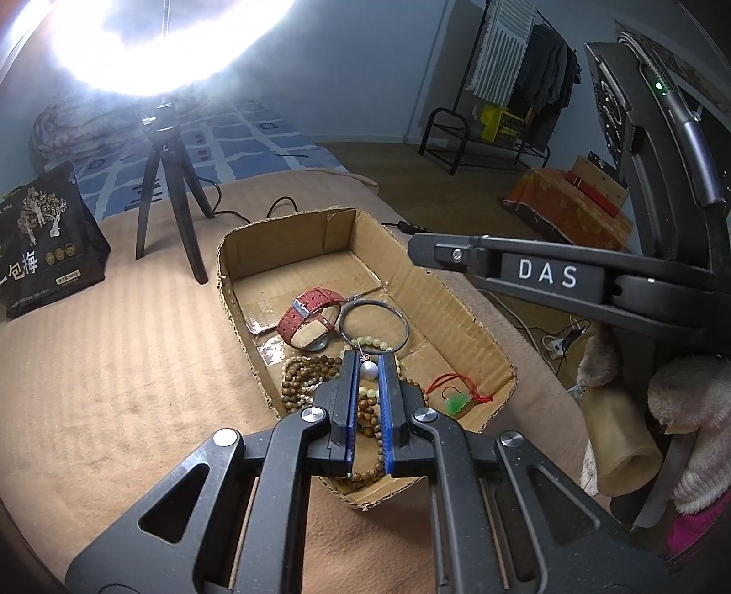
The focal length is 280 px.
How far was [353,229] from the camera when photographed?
341 mm

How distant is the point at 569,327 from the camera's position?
2.788ft

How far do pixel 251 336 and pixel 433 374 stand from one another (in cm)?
17.4

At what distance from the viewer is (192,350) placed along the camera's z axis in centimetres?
22.5

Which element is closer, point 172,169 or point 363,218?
point 172,169

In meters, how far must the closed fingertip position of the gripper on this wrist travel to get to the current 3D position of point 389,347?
0.136

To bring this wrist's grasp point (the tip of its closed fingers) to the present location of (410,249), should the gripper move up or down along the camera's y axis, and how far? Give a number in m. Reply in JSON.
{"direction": "up", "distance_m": 0.057}

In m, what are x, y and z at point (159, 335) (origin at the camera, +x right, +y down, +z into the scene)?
(-0.209, 0.047, 0.225)

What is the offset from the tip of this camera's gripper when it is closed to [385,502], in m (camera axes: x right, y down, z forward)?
(0.015, 0.132, 0.041)

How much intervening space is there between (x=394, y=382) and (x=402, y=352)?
0.574 feet

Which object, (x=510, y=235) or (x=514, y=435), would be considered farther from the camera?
(x=510, y=235)

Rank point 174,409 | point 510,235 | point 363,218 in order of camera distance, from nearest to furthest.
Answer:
point 174,409 → point 363,218 → point 510,235

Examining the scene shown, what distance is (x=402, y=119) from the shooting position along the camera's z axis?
1.781 meters

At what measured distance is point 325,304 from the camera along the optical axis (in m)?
0.222

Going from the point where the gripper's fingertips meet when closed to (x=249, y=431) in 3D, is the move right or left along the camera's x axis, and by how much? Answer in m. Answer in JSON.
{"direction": "left", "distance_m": 0.093}

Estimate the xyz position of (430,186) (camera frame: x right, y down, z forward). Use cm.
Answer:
(34.5, -55.0, 142.5)

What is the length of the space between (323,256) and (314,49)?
1.532 metres

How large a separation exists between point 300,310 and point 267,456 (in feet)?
0.520

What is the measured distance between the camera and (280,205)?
1.348 ft

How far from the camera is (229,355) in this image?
232 mm

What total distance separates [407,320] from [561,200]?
138.2 cm

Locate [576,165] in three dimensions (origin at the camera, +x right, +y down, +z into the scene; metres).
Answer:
(1.292, -0.753, 1.249)

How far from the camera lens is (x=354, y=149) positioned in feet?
5.335

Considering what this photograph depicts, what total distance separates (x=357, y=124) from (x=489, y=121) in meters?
0.955

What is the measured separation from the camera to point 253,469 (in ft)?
0.206

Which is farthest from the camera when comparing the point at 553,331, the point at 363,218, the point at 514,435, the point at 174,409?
the point at 553,331

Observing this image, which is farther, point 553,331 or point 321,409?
point 553,331
